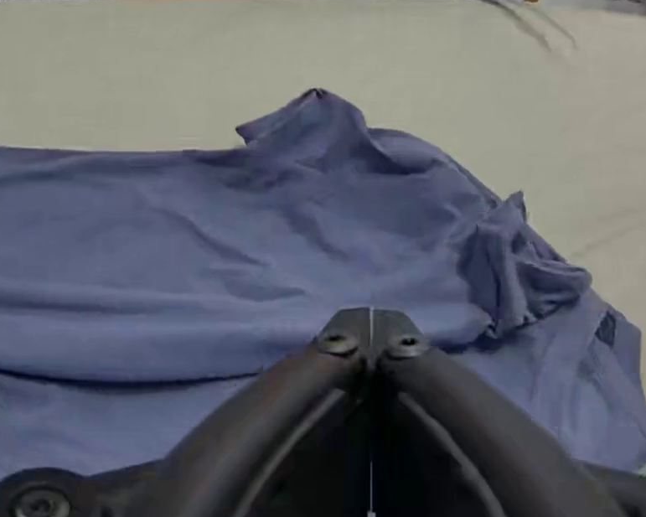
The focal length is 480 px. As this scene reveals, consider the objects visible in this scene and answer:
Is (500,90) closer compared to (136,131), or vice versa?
(136,131)

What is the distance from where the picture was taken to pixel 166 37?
2.140 ft

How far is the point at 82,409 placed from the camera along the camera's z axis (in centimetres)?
23.3

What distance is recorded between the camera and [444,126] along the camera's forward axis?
0.442 metres

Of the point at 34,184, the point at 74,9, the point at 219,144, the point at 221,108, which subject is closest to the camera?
the point at 34,184

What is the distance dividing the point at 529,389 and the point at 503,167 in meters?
0.222

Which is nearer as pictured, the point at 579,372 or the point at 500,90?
the point at 579,372

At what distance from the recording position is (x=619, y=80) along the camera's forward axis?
52.4 cm

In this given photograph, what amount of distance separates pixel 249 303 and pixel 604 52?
2.178ft

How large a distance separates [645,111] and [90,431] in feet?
1.988

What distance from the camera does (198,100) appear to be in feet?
1.602

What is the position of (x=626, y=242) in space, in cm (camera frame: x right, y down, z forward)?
(22.6, 0.2, 31.5)

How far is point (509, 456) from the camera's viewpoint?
79mm

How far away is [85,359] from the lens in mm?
254

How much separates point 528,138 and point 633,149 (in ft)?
0.379

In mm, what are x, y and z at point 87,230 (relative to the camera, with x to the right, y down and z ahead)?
(-170, -11, 324)

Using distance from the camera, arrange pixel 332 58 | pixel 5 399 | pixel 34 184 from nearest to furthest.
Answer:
pixel 5 399 → pixel 34 184 → pixel 332 58

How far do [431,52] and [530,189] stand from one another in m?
0.321

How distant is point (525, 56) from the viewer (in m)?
0.578

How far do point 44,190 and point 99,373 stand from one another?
0.607ft

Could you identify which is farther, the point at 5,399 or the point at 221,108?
the point at 221,108

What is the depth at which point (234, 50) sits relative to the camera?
603mm

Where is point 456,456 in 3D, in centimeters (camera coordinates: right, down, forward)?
(2.3, 3.8, 8.4)
